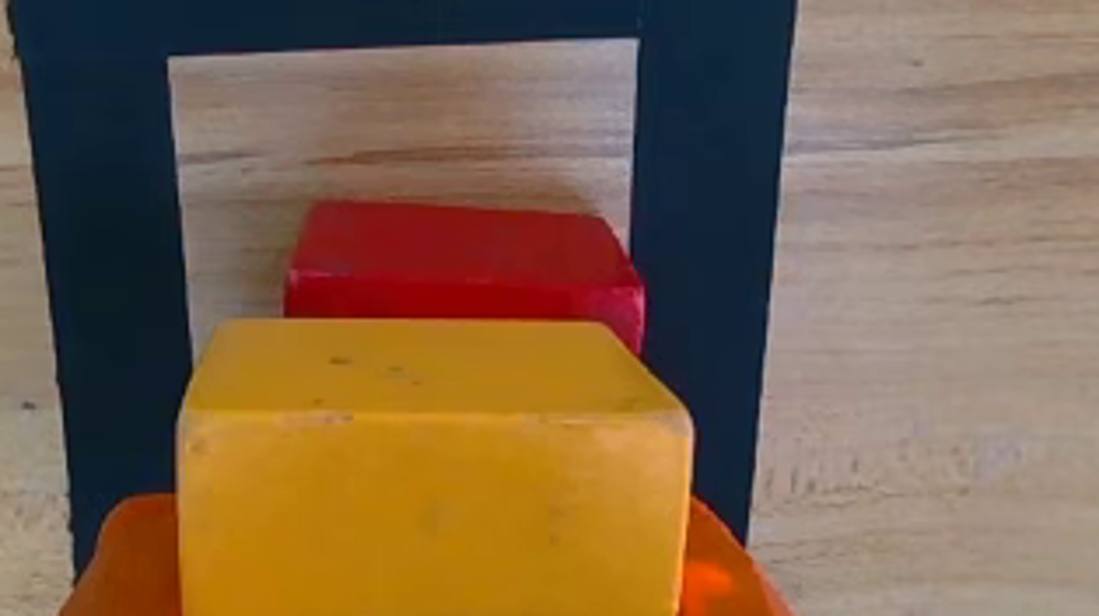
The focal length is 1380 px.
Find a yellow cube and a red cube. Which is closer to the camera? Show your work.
Yellow cube: pixel (432, 561), depth ≈ 11.2 cm
Red cube: pixel (463, 260), depth ≈ 15.9 cm
Comparison: 11.2 < 15.9
Closer: yellow cube
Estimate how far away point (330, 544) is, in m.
0.11
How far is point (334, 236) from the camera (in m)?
0.17
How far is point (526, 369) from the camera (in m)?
0.12
